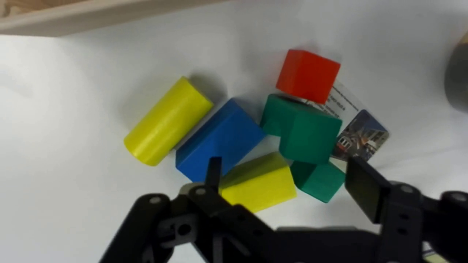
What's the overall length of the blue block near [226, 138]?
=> 5.8 cm.
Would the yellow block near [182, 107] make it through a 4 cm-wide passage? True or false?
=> True.
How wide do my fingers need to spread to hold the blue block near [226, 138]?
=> 3.6 cm.
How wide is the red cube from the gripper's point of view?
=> 3.7 cm.
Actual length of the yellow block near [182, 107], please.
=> 5.8 cm.
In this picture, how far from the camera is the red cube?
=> 17.6 cm.
